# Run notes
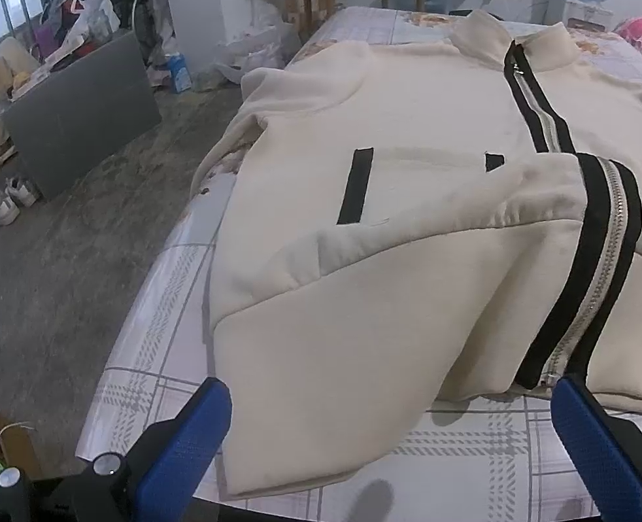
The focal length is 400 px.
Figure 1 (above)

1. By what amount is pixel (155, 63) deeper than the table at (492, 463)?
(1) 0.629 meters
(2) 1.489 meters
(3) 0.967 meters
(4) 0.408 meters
(2)
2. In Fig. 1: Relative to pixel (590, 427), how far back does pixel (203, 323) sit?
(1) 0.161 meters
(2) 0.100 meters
(1)
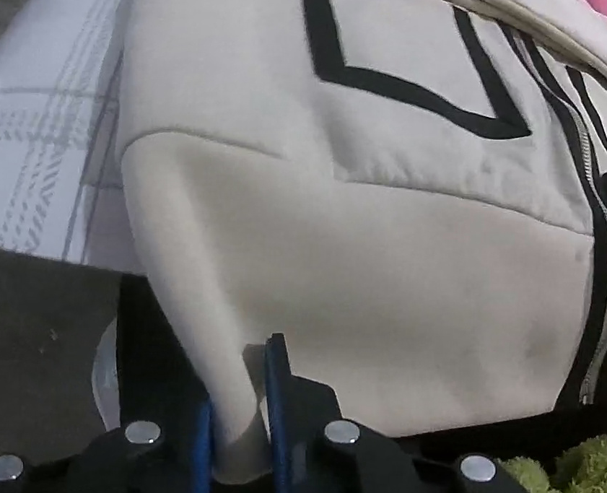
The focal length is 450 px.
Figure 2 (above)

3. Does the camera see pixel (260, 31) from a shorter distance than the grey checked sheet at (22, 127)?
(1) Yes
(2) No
(2)
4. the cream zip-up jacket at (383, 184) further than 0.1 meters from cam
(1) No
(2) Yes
(2)
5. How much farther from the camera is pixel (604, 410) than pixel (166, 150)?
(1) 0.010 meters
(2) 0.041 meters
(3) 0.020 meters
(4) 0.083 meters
(4)
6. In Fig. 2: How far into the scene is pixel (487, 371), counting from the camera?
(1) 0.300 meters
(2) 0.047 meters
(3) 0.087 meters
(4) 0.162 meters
(4)
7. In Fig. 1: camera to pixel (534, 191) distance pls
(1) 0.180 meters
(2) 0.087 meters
(1)
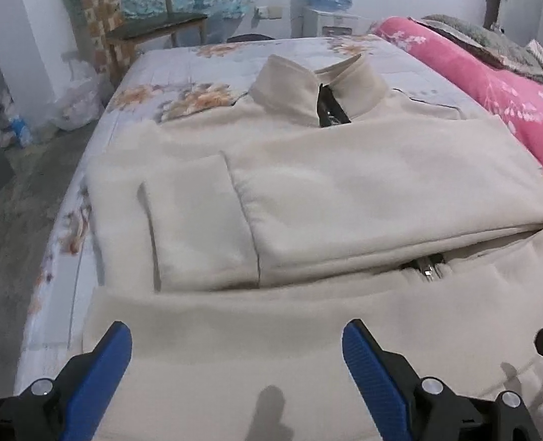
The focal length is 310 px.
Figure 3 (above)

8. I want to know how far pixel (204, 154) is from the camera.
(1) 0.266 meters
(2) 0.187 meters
(1)
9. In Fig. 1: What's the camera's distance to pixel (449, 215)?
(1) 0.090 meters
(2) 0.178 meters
(2)
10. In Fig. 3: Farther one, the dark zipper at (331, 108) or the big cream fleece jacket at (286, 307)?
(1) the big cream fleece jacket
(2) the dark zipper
(2)
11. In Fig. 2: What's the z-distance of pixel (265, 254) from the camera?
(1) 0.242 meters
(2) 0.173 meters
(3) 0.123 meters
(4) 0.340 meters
(3)
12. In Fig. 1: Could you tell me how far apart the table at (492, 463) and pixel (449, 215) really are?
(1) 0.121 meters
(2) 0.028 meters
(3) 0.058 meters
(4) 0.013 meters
(1)
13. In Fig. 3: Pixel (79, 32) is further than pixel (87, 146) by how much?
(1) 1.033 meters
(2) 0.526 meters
(1)
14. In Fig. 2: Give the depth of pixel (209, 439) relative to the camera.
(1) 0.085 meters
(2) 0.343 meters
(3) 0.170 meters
(1)
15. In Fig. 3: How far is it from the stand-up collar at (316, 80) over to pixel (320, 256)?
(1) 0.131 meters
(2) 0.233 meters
(2)
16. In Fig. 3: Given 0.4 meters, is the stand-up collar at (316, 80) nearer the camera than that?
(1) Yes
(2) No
(1)
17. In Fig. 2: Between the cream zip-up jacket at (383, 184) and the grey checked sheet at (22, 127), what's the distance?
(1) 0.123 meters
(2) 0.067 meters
(1)
